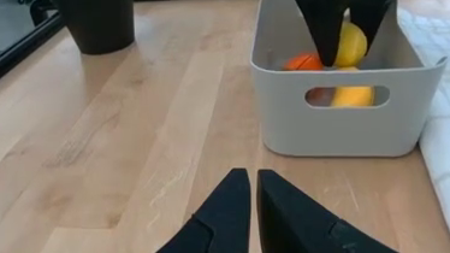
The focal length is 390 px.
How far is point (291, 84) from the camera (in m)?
0.28
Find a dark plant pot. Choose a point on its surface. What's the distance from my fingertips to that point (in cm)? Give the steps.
Where the fingertips would meet: pixel (255, 190), depth ≈ 11.0 cm
Dark plant pot: pixel (94, 5), depth ≈ 49.2 cm
Forward = object depth - fingertip depth = 49.2 - 11.0 = 38.2 cm
Right of the fingertips ≈ -16.9 cm
Down from the fingertips ≈ -16.7 cm
Straight-line distance = √(forward² + right² + down²) = √(38.2² + (-16.9)² + (-16.7)²) = 45.0 cm
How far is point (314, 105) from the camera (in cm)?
31.6
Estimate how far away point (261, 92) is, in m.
0.29
